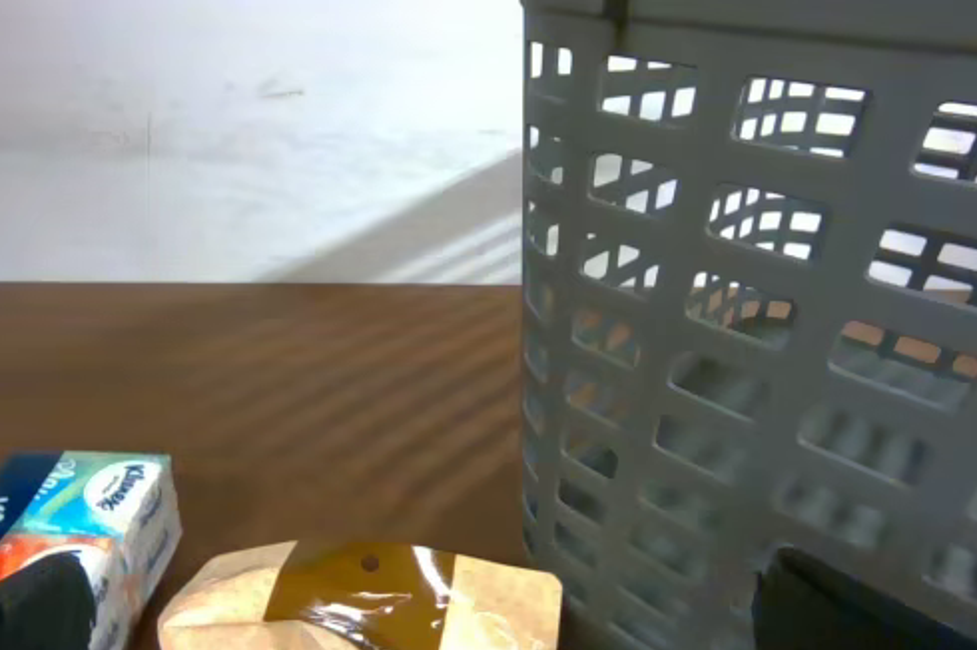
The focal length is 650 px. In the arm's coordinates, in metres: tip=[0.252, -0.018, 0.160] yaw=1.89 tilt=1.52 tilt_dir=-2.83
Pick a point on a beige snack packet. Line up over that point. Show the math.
Beige snack packet: pixel (355, 629)
Where the gripper would land: below the image
Error right in the image ~ -0.023 m
Error up in the image ~ 0.093 m
Image right, in the arm's axes = (cos(yaw), sin(yaw)) = (cos(1.89), sin(1.89)) = (-0.314, 0.949)
Image up, in the arm's axes = (-sin(yaw), cos(yaw)) = (-0.949, -0.314)
Move = error right * image right + error up * image up = -0.023 * (-0.314, 0.949) + 0.093 * (-0.949, -0.314) = (-0.081, -0.051) m
New position = tip + move = (0.252, -0.018) + (-0.081, -0.051) = (0.171, -0.069) m
Distance to move = sqrt((-0.081)**2 + (-0.051)**2) = 0.096 m
Lined up to begin with (within 0.02 m)? 0.096 >= 0.02, so no
